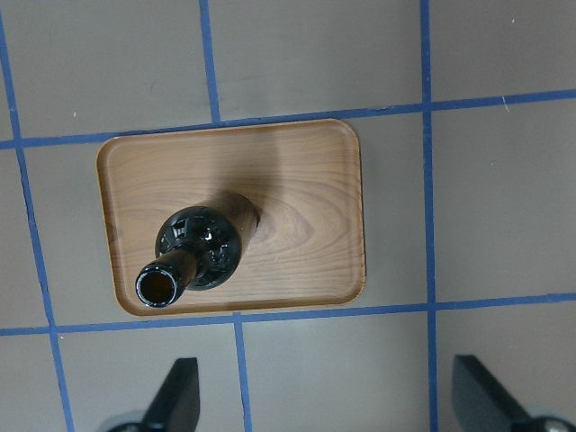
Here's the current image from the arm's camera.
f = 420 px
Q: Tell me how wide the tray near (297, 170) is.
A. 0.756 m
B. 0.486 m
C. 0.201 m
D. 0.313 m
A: D. 0.313 m
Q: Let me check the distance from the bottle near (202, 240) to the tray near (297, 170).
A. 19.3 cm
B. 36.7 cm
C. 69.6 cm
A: A. 19.3 cm
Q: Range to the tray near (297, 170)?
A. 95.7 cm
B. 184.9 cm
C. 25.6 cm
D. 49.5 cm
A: D. 49.5 cm
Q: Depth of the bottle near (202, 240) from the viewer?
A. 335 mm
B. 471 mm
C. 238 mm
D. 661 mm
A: A. 335 mm
